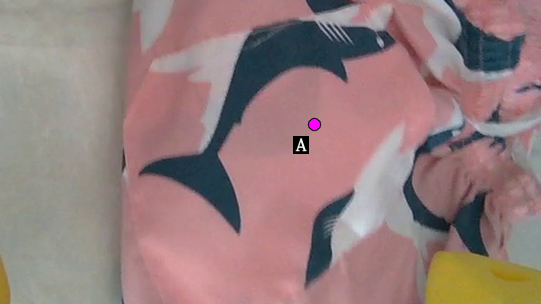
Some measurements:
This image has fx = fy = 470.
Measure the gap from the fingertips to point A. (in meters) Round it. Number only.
0.10
